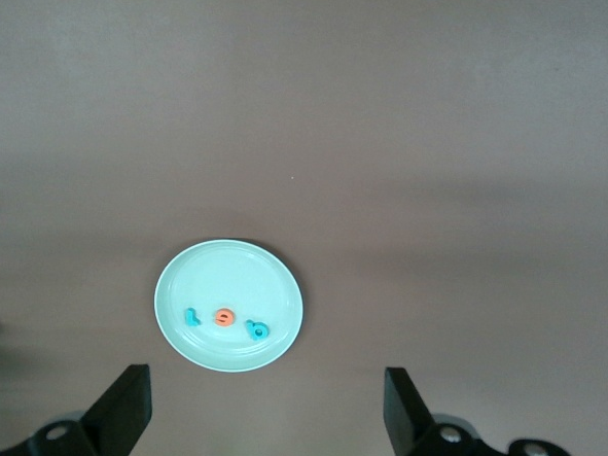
Operator: which one is more distant the spot at pixel (323, 36) or the green plate @ (222, 271)
Robot: The green plate @ (222, 271).
Operator: how far between the green plate @ (222, 271) and the spot at pixel (126, 26)
Robot: 12.4 in.
Operator: By what amount is the spot at pixel (267, 411) deeper than the spot at pixel (584, 97)?
Robot: 5.7 in.
Operator: Estimate the distance from the camera to the spot at pixel (126, 26).
Robot: 17.7 in.
Operator: Estimate the real-world distance between the spot at pixel (443, 64) and the spot at pixel (323, 36).
Robot: 5.6 in.
